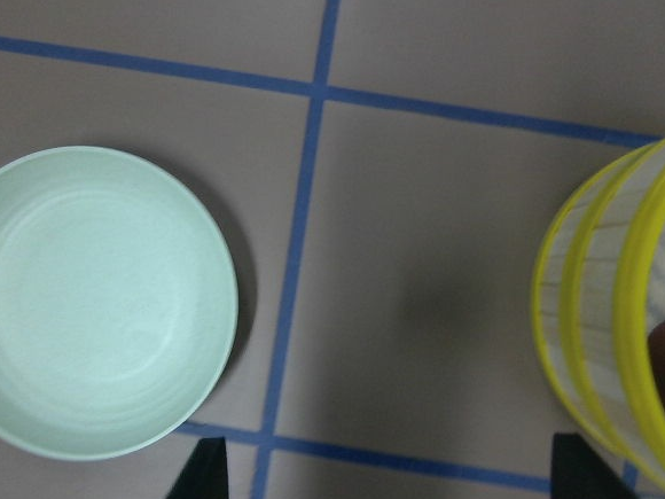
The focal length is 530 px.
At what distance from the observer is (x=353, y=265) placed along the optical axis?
35.8 cm

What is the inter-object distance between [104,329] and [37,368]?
2.09 inches

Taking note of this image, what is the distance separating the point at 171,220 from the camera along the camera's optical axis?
358 millimetres

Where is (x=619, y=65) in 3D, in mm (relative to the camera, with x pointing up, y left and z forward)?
(123, -193, 351)

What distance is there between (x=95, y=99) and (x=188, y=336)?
0.573 feet

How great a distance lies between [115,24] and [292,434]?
0.305m

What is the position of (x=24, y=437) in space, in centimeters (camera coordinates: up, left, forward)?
(-12.1, 19.8, 34.4)

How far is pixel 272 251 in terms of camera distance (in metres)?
0.360

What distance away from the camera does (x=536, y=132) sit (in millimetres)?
353

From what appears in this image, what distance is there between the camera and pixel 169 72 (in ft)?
1.203

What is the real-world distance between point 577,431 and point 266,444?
20.8 centimetres

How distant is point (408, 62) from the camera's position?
35.9cm

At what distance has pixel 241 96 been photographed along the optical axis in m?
0.364

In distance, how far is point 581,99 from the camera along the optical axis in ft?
1.155

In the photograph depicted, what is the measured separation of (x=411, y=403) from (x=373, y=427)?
0.030 m

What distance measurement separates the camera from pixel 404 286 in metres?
0.356

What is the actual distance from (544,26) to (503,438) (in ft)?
0.911

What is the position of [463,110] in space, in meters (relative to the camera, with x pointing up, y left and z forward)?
(0.093, -0.088, 0.356)
